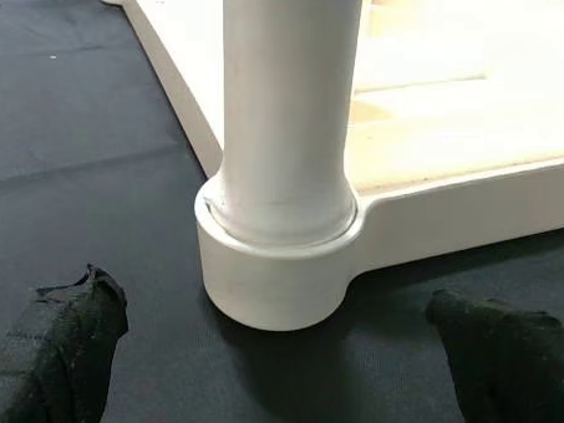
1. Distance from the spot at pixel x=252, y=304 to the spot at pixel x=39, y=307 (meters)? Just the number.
0.077
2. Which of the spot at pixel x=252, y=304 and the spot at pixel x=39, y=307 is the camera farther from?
spot at pixel x=252, y=304
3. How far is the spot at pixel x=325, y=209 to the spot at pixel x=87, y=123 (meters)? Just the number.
0.193
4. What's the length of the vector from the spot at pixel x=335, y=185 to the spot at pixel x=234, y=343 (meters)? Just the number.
0.056
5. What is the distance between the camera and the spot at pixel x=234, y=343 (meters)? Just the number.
0.150
